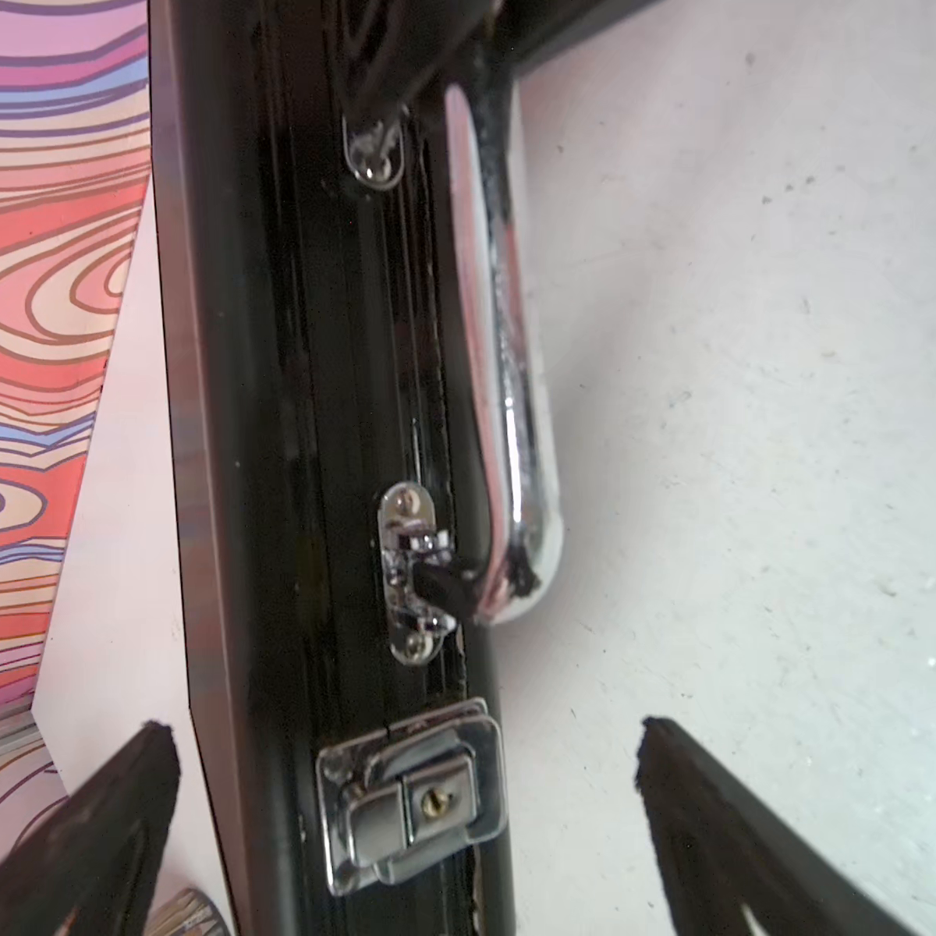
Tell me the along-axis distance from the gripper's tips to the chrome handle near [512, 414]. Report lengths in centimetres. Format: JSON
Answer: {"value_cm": 0.8}
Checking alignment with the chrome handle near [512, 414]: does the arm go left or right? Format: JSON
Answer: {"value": "right"}
